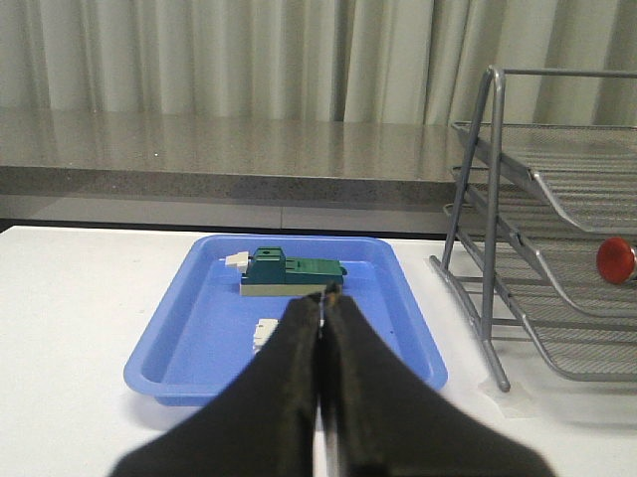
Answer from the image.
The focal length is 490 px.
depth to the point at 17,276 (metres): 0.598
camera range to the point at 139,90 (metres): 1.309
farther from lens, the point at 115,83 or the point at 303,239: point at 115,83
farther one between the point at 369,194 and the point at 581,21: point at 581,21
